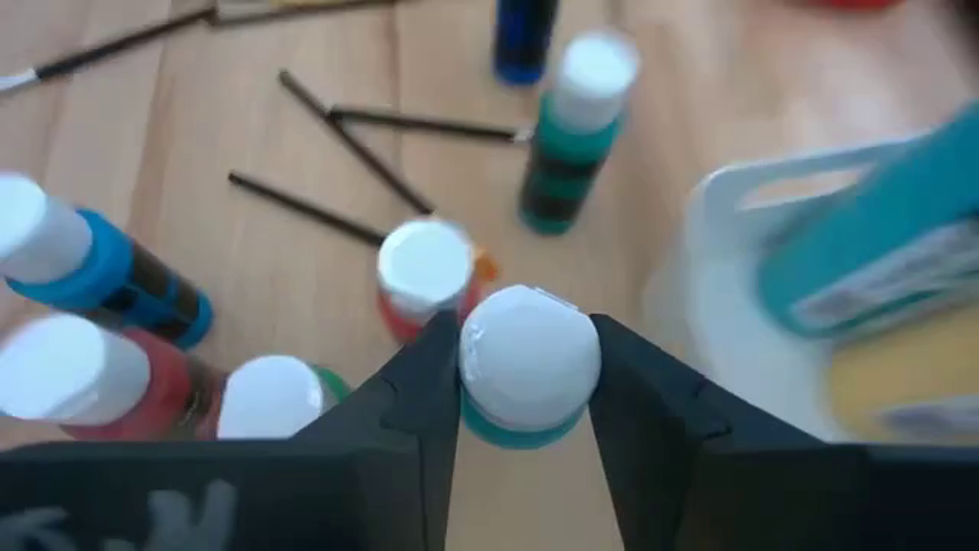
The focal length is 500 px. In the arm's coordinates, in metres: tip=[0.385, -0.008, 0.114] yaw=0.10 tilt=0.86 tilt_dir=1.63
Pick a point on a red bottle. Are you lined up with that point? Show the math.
Red bottle: at (426, 257)
Where the gripper would land, going straight down: (534, 361)
Gap right in the image ≈ -0.027 m
Gap up in the image ≈ 0.037 m
Image right, in the arm's axes = (cos(yaw), sin(yaw)) = (cos(0.10), sin(0.10)) = (0.995, 0.100)
Image up, in the arm's axes = (-sin(yaw), cos(yaw)) = (-0.100, 0.995)
Move = gap right × image right + gap up × image up = -0.027 × (0.995, 0.100) + 0.037 × (-0.100, 0.995) = (-0.031, 0.034) m
Goal = tip + move = (0.385, -0.008) + (-0.031, 0.034) = (0.354, 0.026) m
Length of the move = √((-0.031)² + 0.034²) = 0.046 m
Lined up (within 0.02 m)? 0.046 ≥ 0.02, so no
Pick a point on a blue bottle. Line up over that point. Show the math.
Blue bottle: at (528, 32)
Where the gripper would land, going straight down: (534, 361)
Gap right in the image ≈ 0.013 m
Gap up in the image ≈ 0.201 m
Image right, in the arm's axes = (cos(yaw), sin(yaw)) = (cos(0.10), sin(0.10)) = (0.995, 0.100)
Image up, in the arm's axes = (-sin(yaw), cos(yaw)) = (-0.100, 0.995)
Move = gap right × image right + gap up × image up = 0.013 × (0.995, 0.100) + 0.201 × (-0.100, 0.995) = (-0.007, 0.201) m
Goal = tip + move = (0.385, -0.008) + (-0.007, 0.201) = (0.378, 0.193) m
Length of the move = √((-0.007)² + 0.201²) = 0.201 m
Lined up before moving (within 0.02 m)? 0.201 ≥ 0.02, so no
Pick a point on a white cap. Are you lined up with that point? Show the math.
White cap: at (72, 366)
Where the gripper would land, going straight down: (534, 361)
Gap right in the image ≈ -0.113 m
Gap up in the image ≈ 0.002 m
Image right, in the arm's axes = (cos(yaw), sin(yaw)) = (cos(0.10), sin(0.10)) = (0.995, 0.100)
Image up, in the arm's axes = (-sin(yaw), cos(yaw)) = (-0.100, 0.995)
Move = gap right × image right + gap up × image up = -0.113 × (0.995, 0.100) + 0.002 × (-0.100, 0.995) = (-0.113, -0.009) m
Goal = tip + move = (0.385, -0.008) + (-0.113, -0.009) = (0.272, -0.017) m
Length of the move = √((-0.113)² + (-0.009)²) = 0.113 m
Lined up (within 0.02 m)? 0.113 ≥ 0.02, so no
